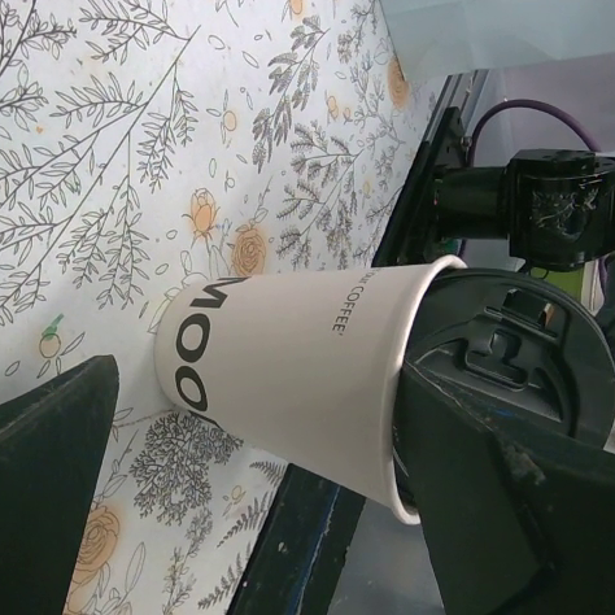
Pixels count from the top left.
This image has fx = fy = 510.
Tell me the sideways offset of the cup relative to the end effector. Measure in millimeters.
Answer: right 9 millimeters
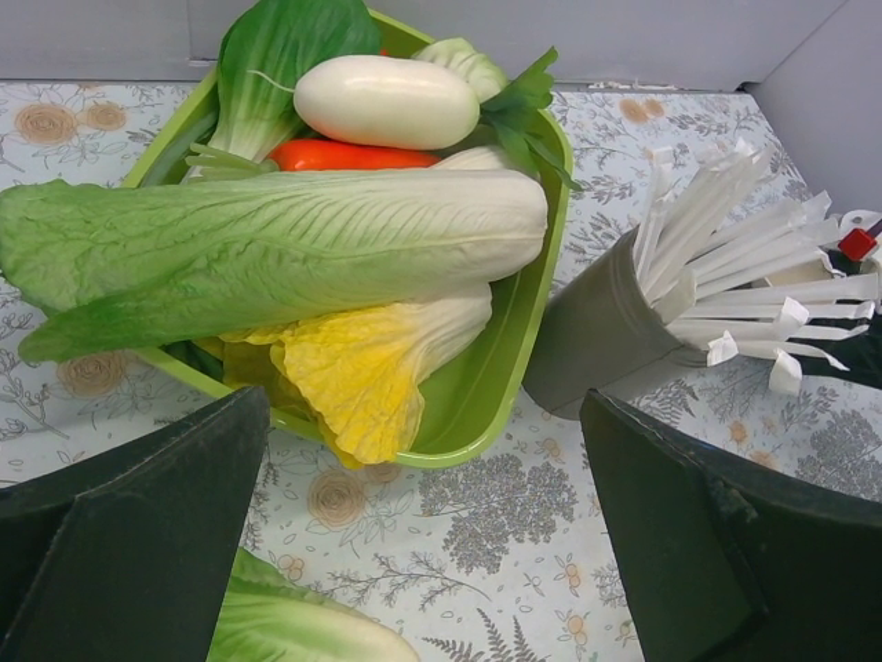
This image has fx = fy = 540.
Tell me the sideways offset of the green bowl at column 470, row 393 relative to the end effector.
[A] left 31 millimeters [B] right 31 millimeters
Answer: [B]
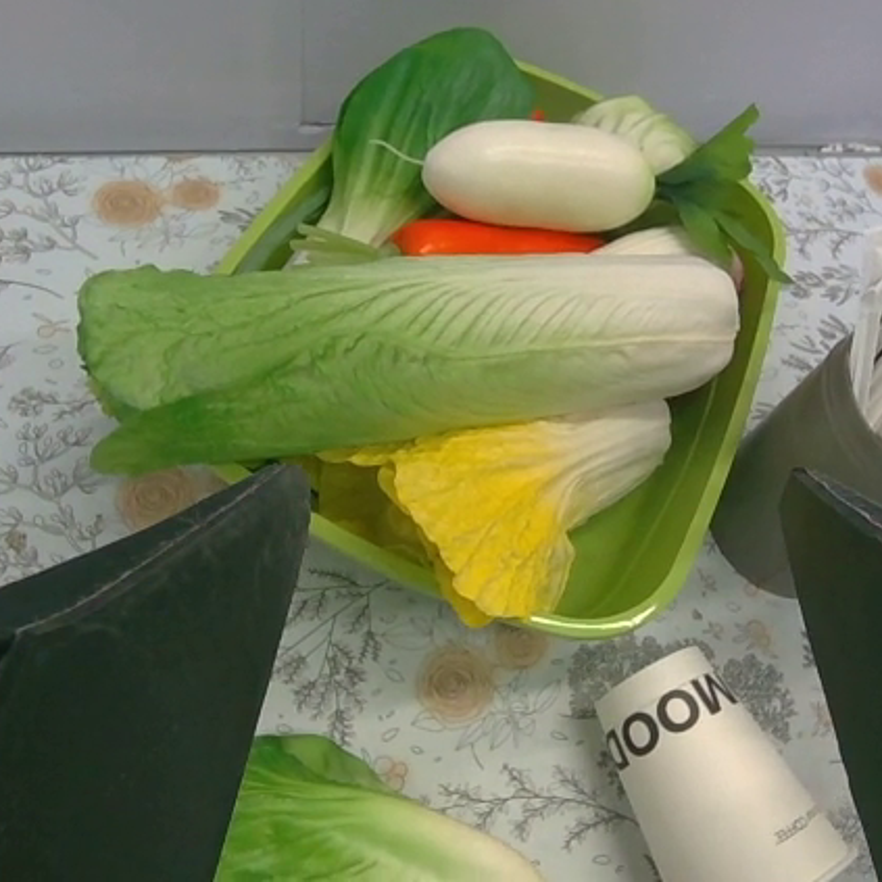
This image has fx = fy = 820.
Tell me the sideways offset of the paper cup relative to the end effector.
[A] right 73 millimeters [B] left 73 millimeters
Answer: [A]
